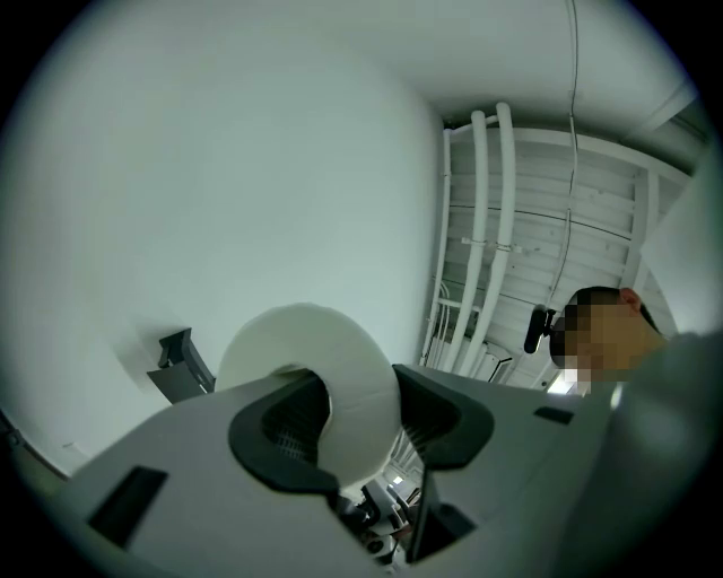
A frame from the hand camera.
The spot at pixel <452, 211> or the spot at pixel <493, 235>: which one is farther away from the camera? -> the spot at pixel <452, 211>
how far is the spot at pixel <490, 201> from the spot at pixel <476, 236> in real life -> 39.0 cm
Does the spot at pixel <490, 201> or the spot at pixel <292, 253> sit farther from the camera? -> the spot at pixel <490, 201>
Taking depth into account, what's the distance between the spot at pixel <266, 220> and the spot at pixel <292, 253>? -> 12.6 cm
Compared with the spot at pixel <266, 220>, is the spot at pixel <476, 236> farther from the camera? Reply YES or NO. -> YES
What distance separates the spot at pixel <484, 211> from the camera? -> 90.2 cm
